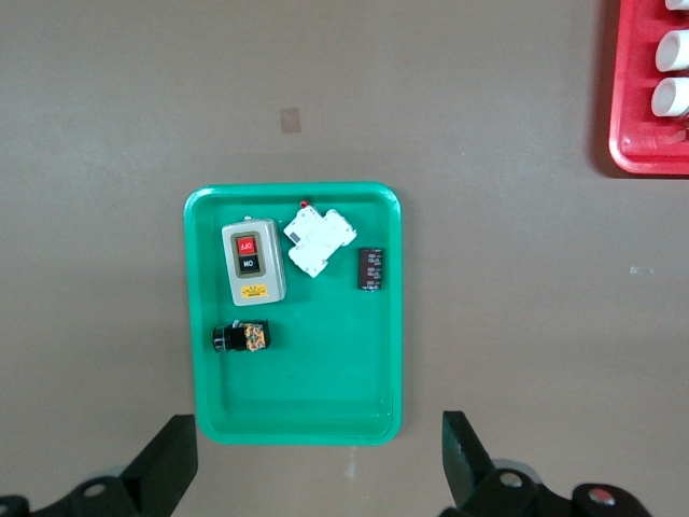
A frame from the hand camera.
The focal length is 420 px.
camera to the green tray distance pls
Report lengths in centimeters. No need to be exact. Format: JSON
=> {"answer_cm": 53}
